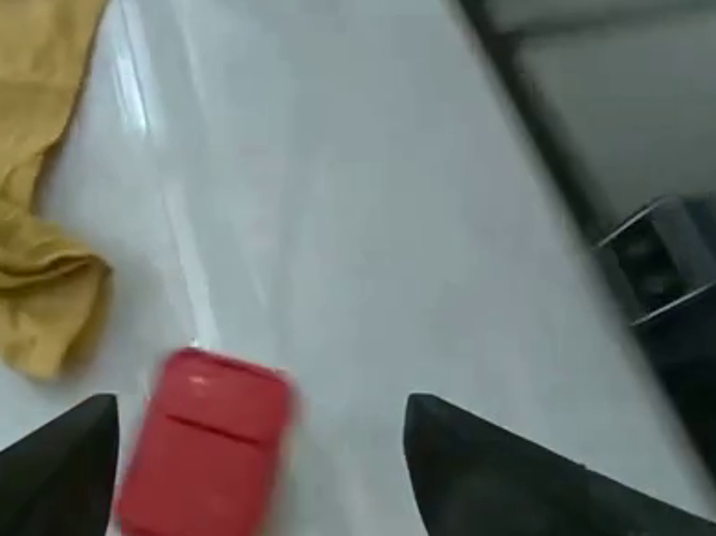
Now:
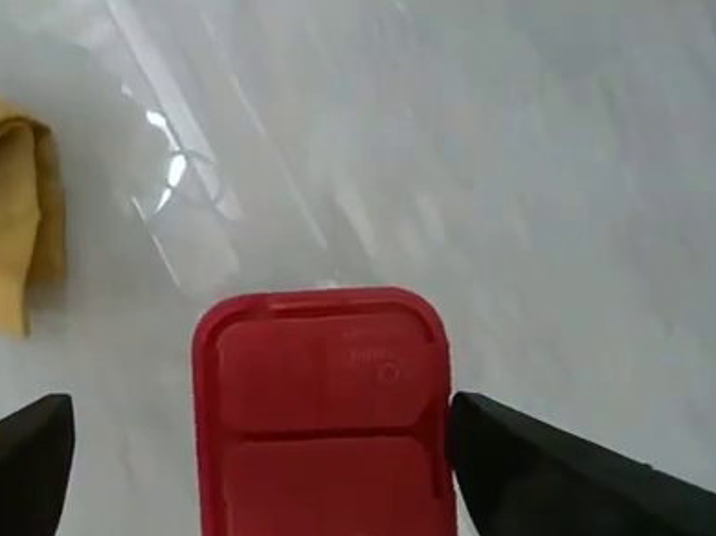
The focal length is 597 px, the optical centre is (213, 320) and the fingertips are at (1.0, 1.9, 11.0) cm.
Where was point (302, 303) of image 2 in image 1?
[223, 360]
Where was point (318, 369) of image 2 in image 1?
[220, 394]
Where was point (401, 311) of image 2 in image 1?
[275, 380]
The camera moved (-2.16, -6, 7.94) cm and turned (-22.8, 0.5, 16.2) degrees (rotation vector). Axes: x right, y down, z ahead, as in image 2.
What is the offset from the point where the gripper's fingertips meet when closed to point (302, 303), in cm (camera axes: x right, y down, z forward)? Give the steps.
Same point in image 1: (223, 360)
Lens distortion: small
Without the rotation = (223, 360) rotated by (22.8, -0.5, -16.2) degrees = (195, 114)
Shift in y = 114 − 303 = -189 px
Pixels from centre = 114 − 320 = -206 px
Depth = (focal length × move down − pixels from centre × move ahead) ÷ shift = (597 × (-6) − (-206) × 7.94) ÷ (-189) = (-3582 − (-1635.64)) ÷ (-189) = -1946.36 ÷ (-189) = 10.3 cm
Right of the camera = (x − centre x) × depth ÷ focal length = (302 − 213) × 10.3 ÷ 597 = 1.5 cm
Down from the camera = (y − centre y) × depth ÷ focal length = (303 − 320) × 10.3 ÷ 597 = -0.3 cm
Offset = (right, down, depth) − fingertips = (1.5, -0.3, 10.3) − (1.0, 1.9, 11.0) = (0.5, -2.2, -0.7) cm
Between the fingers? no
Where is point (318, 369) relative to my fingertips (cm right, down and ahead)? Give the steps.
Same point in image 1: (220, 394)
Lens distortion: small
Without the rotation = (220, 394) rotated by (22.8, -0.5, -16.2) degrees = (201, 151)
Shift in y = 151 − 369 = -218 px
Pixels from centre = 151 − 320 = -169 px
Depth = (focal length × move down − pixels from centre × move ahead) ÷ shift = (597 × (-6) − (-169) × 7.94) ÷ (-218) = (-3582 − (-1341.86)) ÷ (-218) = -2240.14 ÷ (-218) = 10.3 cm
Right of the camera = (x − centre x) × depth ÷ focal length = (318 − 213) × 10.3 ÷ 597 = 1.8 cm
Down from the camera = (y − centre y) × depth ÷ focal length = (369 − 320) × 10.3 ÷ 597 = 0.8 cm
Offset = (right, down, depth) − fingertips = (1.8, 0.8, 10.3) − (1.0, 1.9, 11.0) = (0.8, -1.1, -0.7) cm
Between the fingers? maybe
